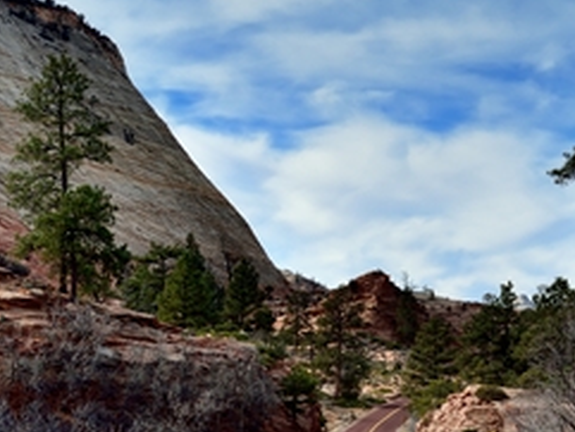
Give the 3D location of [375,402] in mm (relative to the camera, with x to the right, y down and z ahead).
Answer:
(7046, 14158, 72324)

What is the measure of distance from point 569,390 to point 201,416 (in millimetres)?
13975

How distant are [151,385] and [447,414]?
2043 cm

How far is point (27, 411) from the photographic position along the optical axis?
879 inches

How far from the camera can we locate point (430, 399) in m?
55.2

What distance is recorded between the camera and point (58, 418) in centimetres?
2349

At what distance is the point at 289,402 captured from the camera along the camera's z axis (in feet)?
133

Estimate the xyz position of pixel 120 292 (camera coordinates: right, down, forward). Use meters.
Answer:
(-11.02, 4.90, 63.46)

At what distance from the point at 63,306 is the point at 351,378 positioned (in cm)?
4521

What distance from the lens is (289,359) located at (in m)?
72.7

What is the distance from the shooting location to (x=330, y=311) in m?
72.6

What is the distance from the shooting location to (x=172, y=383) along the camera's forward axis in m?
29.3

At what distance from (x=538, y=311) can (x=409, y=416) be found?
17.3 m

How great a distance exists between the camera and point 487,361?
206 feet

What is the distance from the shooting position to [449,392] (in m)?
55.0

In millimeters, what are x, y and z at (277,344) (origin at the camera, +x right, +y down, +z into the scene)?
(-461, 8740, 65068)
